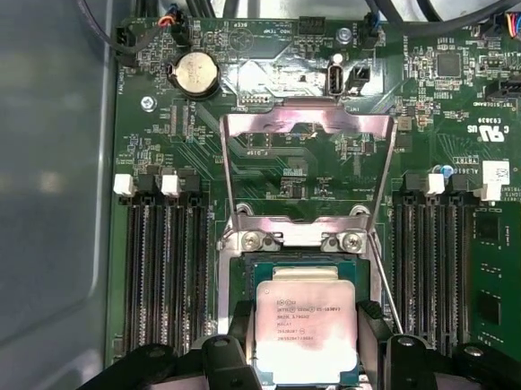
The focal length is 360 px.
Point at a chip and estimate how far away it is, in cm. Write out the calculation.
Position in the image: (447, 62)
Endpoints: (437, 65), (460, 65)
Span in pixels = 460 - 437 = 23 px
Physical span ≈ 1.2 cm
Depth = focal length × physical span / span in pixels = 360 × 1.2 / 23 = 18.8 cm
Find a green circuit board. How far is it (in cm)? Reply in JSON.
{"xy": [473, 98], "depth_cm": 17.3}
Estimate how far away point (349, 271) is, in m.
0.159
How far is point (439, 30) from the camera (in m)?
0.167
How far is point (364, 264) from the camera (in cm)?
16.5
